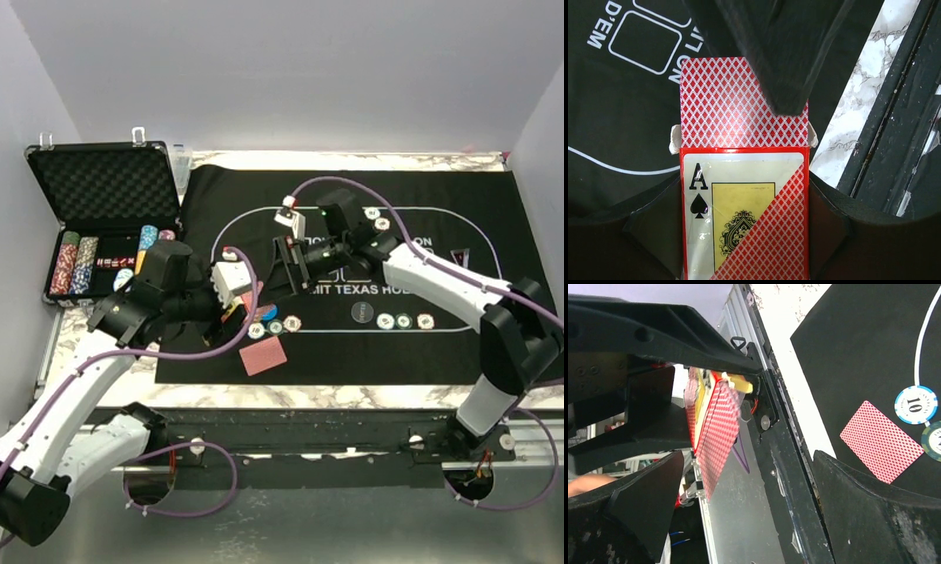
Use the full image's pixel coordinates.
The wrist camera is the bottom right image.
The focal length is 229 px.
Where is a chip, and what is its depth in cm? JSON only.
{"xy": [916, 404], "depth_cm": 23.5}
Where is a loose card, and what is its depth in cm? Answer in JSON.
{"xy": [882, 442], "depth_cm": 26.8}
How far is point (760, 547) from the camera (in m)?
0.499
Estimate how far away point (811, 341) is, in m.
0.361
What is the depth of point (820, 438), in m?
0.350
